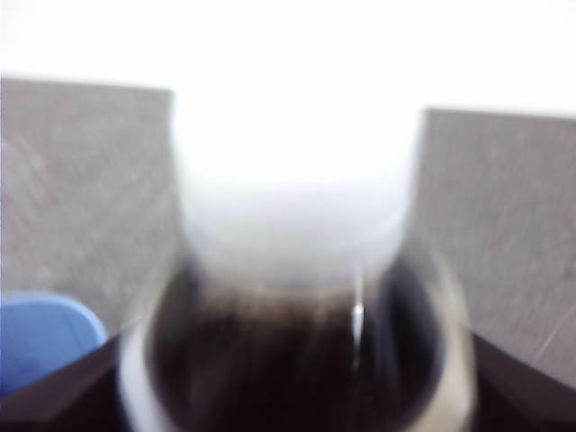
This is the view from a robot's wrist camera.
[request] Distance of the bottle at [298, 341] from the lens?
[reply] Approximately 28.1 centimetres
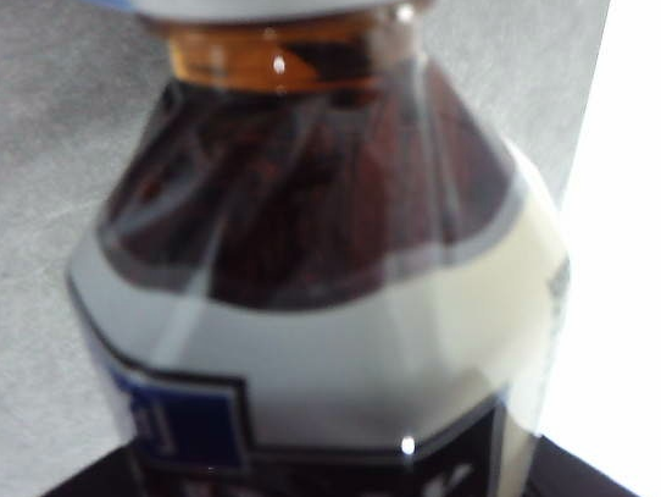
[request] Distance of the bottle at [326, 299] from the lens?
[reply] Approximately 18.9 centimetres
